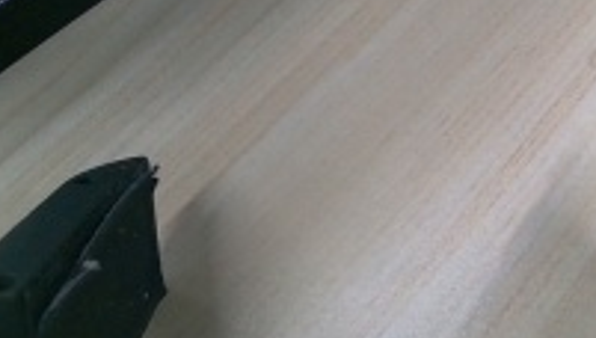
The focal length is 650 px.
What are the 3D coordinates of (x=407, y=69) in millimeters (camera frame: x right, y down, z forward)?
(21, -19, 123)

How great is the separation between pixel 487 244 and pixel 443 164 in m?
0.016

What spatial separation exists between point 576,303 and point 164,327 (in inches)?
2.58

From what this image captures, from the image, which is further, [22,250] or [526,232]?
[526,232]

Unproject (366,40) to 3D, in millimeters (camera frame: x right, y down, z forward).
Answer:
(14, -26, 127)

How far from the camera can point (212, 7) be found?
132 mm

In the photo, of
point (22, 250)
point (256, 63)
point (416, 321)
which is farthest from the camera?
point (256, 63)

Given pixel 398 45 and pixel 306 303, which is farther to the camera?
pixel 398 45

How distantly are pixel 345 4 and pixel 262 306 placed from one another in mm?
64

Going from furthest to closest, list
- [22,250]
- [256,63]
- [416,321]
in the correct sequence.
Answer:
[256,63] > [416,321] > [22,250]

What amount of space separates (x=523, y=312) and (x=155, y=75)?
0.079 meters

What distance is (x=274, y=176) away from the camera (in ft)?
0.374

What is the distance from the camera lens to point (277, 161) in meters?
0.115

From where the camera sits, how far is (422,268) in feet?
0.345

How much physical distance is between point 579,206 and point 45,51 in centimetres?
10.4

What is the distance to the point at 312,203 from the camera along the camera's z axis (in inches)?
4.38

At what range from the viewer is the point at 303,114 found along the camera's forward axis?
11.9 centimetres

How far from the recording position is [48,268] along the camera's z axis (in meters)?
0.067

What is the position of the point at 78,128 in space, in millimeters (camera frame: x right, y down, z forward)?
(-40, -7, 120)

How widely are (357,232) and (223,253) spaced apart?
22mm

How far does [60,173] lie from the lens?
0.380 ft

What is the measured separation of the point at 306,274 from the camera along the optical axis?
0.106 metres
